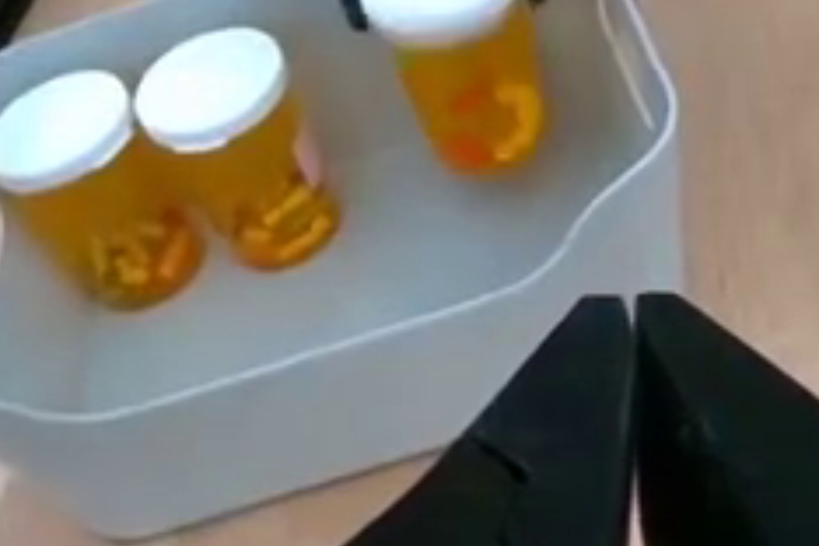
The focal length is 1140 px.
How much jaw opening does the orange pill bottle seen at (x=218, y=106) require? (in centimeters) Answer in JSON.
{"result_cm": 4.0}
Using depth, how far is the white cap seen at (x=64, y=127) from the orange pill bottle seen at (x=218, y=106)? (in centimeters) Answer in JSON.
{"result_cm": 4.8}
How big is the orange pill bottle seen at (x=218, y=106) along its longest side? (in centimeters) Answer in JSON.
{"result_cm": 7.4}
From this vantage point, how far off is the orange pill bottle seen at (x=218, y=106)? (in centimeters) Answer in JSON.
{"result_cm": 32.8}
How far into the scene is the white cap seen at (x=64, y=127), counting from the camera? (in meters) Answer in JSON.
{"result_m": 0.334}
